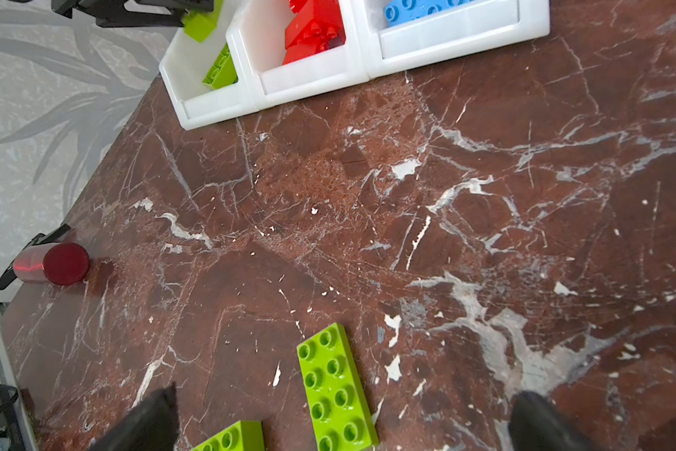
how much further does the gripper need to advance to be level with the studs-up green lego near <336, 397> 0.068 m
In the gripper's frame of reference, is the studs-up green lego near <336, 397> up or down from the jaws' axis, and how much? down 0.089 m
